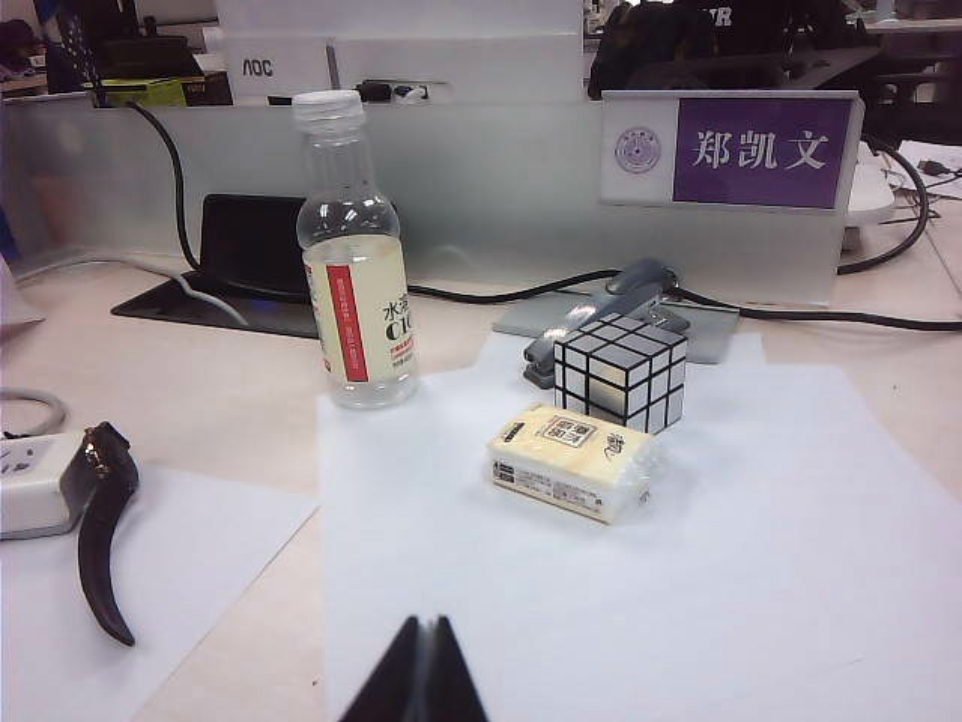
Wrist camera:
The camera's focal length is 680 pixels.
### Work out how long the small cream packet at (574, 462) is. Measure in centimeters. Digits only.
9

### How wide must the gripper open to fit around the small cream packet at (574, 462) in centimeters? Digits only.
5

